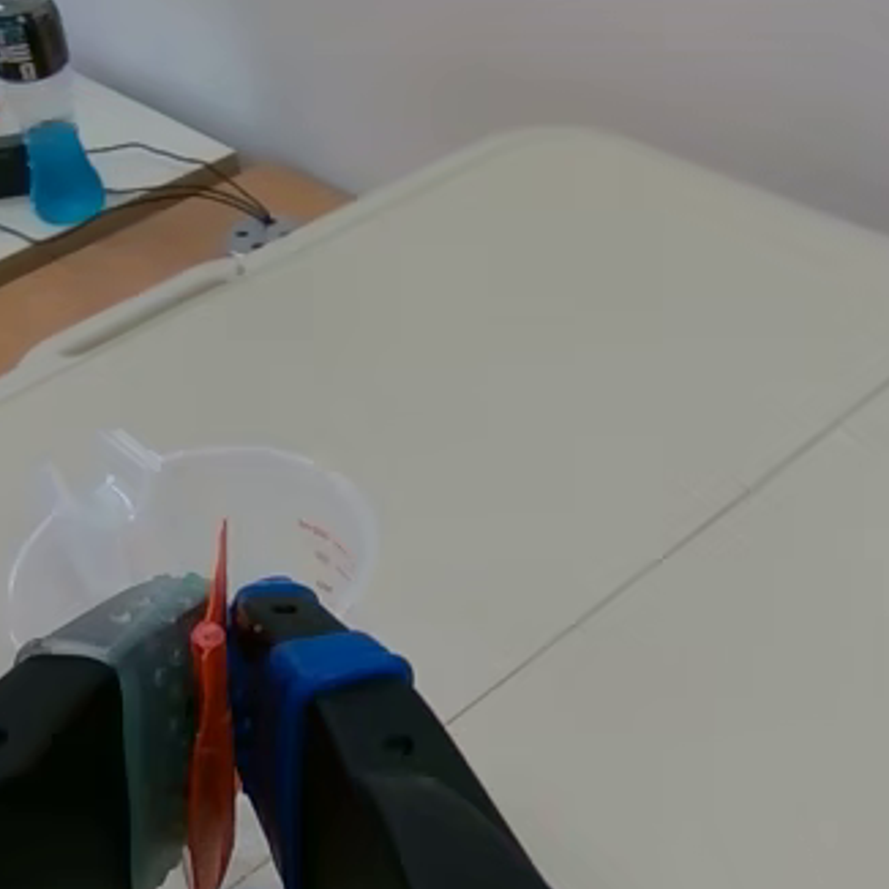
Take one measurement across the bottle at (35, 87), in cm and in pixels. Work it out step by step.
Real size ≈ 6.6 cm
Endpoints: (1, 97), (72, 77)
Apparent size = √((72 − 1)² + (97 − 77)²) = 74 px
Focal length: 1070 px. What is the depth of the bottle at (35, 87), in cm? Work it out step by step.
Depth = focal length × real size ÷ apparent size = 1070 × 6.6 ÷ 74 = 95.4 cm
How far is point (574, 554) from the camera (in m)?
0.38
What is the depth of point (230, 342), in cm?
48.2
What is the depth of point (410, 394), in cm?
44.7
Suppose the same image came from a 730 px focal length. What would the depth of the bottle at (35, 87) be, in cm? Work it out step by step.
Depth = focal length × real size ÷ apparent size = 730 × 6.6 ÷ 74 = 65.1 cm
